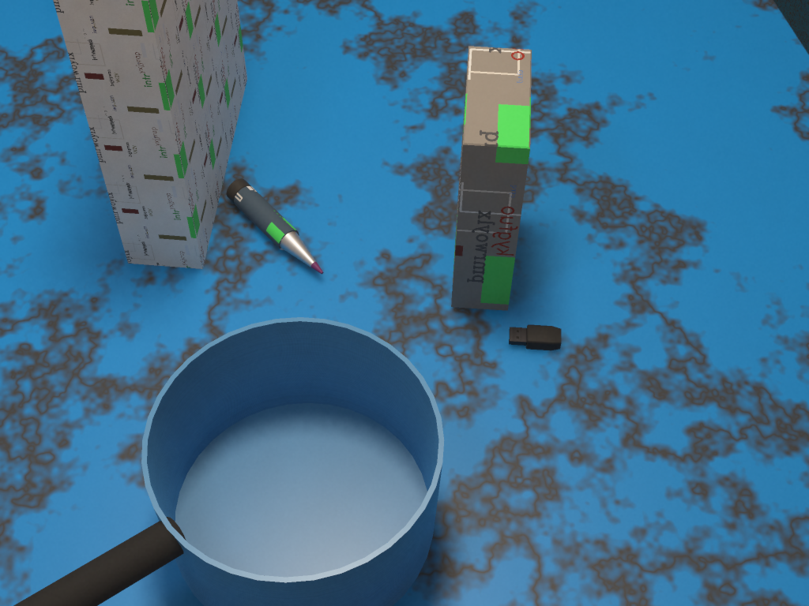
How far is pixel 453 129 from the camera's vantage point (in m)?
0.954

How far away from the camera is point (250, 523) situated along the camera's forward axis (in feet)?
2.457

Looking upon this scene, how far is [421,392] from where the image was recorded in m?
0.709

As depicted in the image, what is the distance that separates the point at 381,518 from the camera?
2.467 feet

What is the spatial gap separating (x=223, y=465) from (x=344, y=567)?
0.541 ft

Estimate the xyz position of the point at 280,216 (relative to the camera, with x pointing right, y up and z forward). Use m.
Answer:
(-0.090, 0.063, 0.879)

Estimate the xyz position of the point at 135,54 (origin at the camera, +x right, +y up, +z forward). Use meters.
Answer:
(-0.157, 0.145, 0.704)

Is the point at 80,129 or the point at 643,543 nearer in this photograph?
the point at 643,543

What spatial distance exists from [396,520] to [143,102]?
30.1 cm

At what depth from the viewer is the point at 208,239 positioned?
2.886ft

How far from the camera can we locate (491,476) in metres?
0.774

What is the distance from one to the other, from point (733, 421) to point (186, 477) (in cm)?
36.0

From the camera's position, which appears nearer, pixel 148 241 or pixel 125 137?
pixel 125 137

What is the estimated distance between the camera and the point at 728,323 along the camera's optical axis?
2.779ft

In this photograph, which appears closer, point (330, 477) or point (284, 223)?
point (330, 477)

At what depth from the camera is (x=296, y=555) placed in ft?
2.416

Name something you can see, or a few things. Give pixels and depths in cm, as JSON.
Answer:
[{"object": "box", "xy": [491, 175], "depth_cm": 73.8}, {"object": "pot", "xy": [283, 474], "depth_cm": 76.9}]

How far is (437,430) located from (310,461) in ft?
0.400
